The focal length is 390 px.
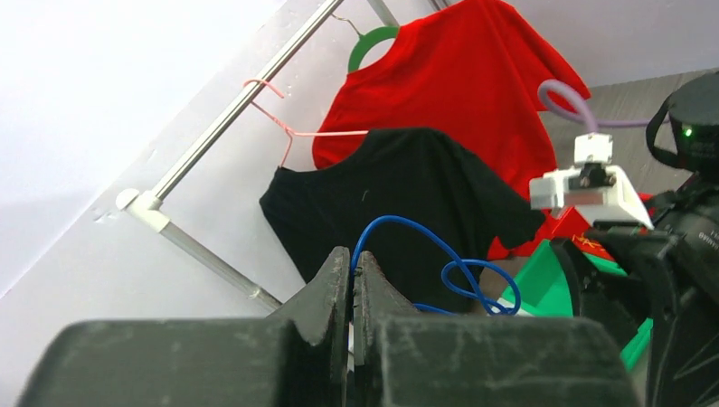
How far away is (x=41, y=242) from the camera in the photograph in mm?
576

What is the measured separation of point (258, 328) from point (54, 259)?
0.721 m

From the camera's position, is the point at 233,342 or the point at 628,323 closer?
the point at 233,342

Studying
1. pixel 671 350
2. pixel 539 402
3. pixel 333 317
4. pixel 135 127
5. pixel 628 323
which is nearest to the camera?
pixel 539 402

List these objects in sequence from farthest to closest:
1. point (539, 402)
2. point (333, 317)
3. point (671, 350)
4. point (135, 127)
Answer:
point (135, 127) > point (671, 350) > point (333, 317) > point (539, 402)

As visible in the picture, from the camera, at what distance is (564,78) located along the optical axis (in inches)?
27.52

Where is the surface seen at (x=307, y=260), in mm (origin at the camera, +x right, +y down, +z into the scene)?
(-104, 116, 786)

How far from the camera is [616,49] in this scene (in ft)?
2.685

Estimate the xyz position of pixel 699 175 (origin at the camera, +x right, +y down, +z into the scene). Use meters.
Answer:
(0.239, -0.019, 0.274)

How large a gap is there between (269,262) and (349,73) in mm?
390

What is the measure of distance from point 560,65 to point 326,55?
44.5cm

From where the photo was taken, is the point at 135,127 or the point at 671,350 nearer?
the point at 671,350

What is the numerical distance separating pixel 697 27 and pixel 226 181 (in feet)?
2.953

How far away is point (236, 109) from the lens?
536 mm

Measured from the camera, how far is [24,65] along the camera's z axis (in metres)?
0.552

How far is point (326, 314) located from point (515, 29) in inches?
28.01

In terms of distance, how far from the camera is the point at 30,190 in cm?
56.5

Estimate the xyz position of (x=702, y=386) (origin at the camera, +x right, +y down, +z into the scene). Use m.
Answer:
(0.215, 0.115, 0.243)

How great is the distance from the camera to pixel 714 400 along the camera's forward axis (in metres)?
0.243

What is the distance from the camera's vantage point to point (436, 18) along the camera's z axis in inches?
25.25

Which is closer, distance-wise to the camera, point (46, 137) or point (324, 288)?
point (324, 288)

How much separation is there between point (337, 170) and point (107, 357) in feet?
1.865

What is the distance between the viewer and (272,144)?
76.5cm
